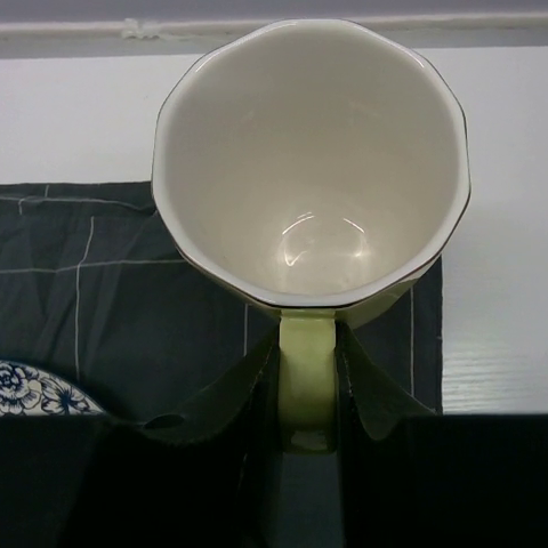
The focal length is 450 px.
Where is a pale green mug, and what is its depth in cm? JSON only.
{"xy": [307, 161], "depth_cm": 16.5}
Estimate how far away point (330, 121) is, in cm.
14.9
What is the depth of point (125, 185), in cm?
28.3
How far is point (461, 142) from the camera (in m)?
0.123
